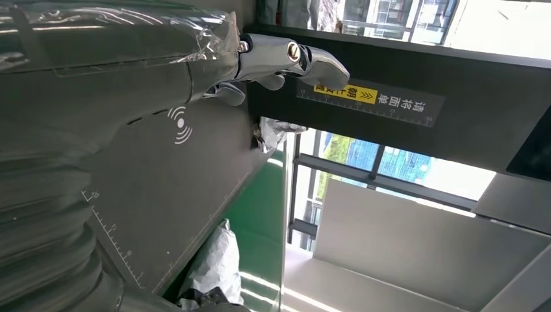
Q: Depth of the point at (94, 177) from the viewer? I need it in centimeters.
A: The depth is 25.2 cm.
